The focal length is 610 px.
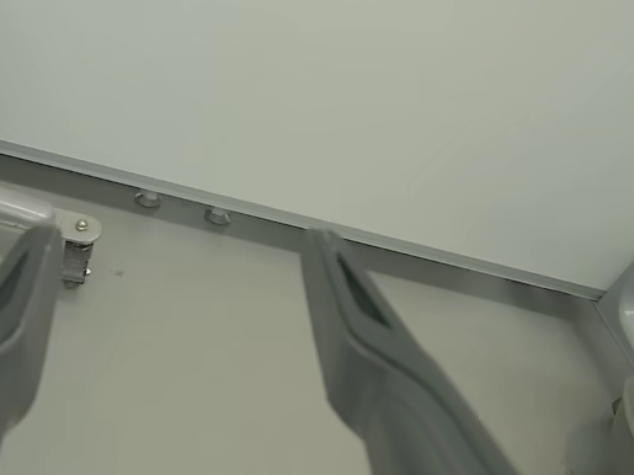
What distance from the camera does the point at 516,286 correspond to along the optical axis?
95.2cm

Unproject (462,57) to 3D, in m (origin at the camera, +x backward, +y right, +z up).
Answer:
(-0.658, 0.143, 0.182)

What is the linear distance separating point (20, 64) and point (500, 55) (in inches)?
19.48

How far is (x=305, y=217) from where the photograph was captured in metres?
0.768

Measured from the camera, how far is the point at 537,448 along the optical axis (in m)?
0.727

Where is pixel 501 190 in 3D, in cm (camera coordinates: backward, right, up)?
(-77.3, 20.8, 5.5)

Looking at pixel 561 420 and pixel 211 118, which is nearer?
pixel 211 118

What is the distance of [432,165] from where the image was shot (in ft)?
2.422

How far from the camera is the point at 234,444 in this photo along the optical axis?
0.571 metres

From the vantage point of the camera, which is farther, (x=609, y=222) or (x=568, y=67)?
(x=609, y=222)

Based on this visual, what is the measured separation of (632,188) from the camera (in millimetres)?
791

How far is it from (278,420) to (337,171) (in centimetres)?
28.9

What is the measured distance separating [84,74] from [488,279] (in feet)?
2.042

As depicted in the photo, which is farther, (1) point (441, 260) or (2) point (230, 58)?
(1) point (441, 260)

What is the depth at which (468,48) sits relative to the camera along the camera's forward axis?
65.2 cm

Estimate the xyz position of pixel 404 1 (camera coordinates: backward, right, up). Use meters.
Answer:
(-0.611, 0.082, 0.227)

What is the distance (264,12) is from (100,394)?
40.4 centimetres

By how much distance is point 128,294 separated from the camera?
65.2 centimetres

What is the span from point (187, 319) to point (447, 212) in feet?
1.111

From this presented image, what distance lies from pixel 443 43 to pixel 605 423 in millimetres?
482

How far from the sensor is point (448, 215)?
78.9cm
